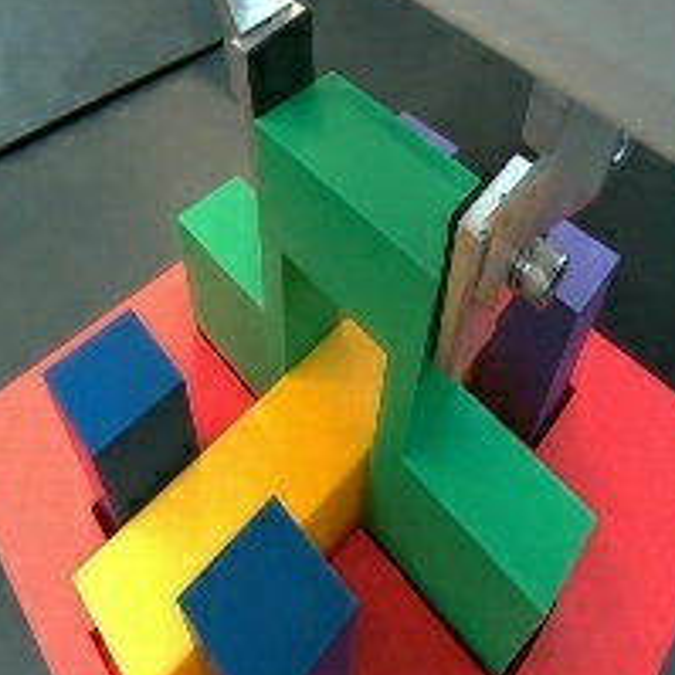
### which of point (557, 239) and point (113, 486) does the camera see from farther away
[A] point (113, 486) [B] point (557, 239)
B

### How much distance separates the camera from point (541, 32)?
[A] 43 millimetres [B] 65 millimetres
B

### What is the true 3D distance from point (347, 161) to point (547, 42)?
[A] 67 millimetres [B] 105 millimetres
A

